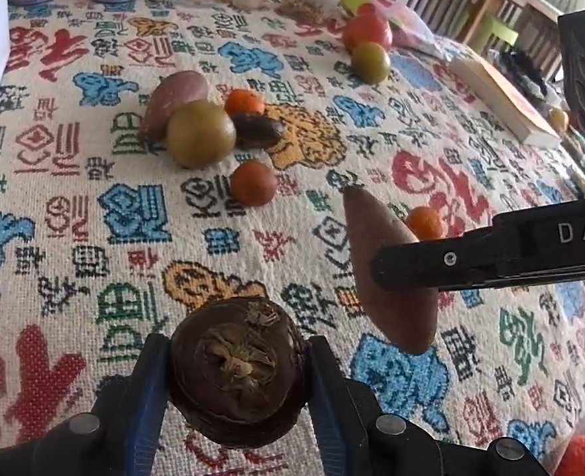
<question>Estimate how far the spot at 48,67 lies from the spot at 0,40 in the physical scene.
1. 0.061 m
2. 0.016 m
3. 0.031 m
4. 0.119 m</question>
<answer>1.</answer>
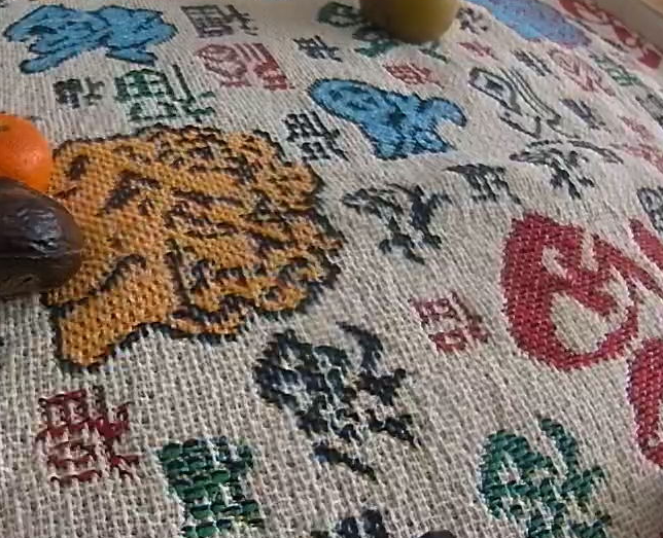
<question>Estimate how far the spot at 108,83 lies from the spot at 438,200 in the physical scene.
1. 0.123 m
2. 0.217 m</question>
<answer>1.</answer>
